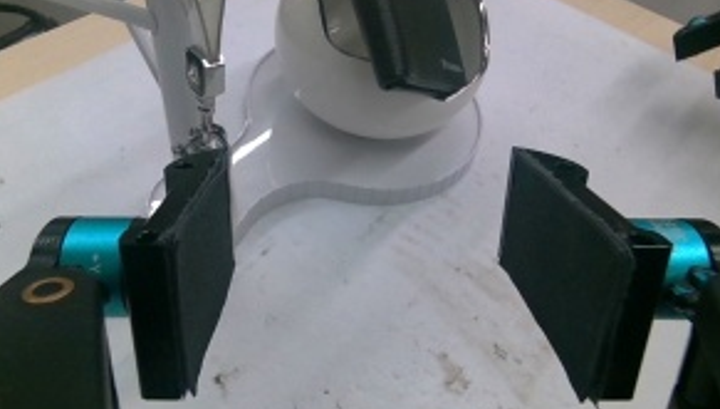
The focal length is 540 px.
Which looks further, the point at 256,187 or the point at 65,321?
the point at 256,187

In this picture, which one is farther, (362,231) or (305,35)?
(362,231)

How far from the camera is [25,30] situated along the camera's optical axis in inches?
47.96

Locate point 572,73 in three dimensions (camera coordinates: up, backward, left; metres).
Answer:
(0.113, -0.471, -0.182)

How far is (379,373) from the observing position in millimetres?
273

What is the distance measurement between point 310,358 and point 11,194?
0.198 m

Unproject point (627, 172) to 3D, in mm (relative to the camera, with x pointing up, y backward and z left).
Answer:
(24, -403, -193)

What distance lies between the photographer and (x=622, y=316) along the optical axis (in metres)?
0.078

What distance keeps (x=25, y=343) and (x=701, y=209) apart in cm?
43.3

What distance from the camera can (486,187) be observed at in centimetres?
36.8

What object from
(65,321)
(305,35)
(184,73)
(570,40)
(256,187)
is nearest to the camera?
(65,321)

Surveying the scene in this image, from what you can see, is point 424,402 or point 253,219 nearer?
point 424,402

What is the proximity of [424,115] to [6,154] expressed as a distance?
25.6 cm

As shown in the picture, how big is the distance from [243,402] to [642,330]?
8.26 inches

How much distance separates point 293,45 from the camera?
30.2 cm

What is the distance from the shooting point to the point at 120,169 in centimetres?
32.2

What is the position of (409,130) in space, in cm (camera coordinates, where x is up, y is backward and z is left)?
(4.4, -32.2, -2.9)

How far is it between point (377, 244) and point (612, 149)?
212mm

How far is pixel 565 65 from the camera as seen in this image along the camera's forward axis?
47.7cm

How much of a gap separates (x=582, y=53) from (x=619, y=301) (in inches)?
18.61

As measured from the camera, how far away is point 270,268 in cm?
29.8

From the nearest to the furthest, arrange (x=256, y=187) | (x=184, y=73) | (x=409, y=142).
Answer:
1. (x=184, y=73)
2. (x=256, y=187)
3. (x=409, y=142)

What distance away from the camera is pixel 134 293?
7.4 centimetres
